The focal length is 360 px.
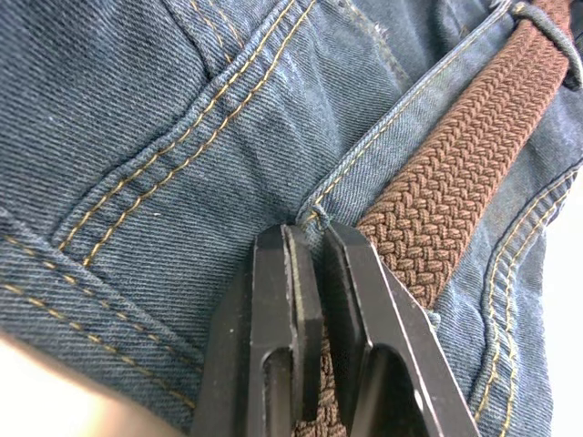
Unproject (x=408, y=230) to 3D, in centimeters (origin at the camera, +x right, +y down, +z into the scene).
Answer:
(3.3, 0.4, 10.0)

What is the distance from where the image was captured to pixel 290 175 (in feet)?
0.320

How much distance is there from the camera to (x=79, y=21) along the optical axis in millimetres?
71

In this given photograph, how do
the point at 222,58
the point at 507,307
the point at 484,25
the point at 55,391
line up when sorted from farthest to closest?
the point at 484,25, the point at 507,307, the point at 222,58, the point at 55,391

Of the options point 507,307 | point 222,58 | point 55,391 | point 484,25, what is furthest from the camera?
point 484,25

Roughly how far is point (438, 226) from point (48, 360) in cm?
9.8

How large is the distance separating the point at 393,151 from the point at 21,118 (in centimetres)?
9.6

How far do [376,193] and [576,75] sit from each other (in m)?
0.129

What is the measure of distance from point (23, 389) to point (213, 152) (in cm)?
6.1

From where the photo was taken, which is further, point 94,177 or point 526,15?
point 526,15

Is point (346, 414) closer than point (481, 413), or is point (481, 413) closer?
point (346, 414)

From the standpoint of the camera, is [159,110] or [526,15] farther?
[526,15]

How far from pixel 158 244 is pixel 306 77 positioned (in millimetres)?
63

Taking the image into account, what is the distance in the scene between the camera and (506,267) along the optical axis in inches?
5.00

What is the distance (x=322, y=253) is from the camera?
3.40 inches

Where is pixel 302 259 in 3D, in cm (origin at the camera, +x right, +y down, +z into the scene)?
(0.3, 0.9, 7.5)

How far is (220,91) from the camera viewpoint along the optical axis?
0.291ft

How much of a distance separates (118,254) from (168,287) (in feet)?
0.042

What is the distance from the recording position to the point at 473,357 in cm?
10.1

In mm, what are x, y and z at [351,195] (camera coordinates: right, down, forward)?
(18, -6, 103)

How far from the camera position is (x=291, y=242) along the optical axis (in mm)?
81

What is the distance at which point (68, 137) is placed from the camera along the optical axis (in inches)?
2.92

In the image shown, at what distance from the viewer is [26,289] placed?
65mm
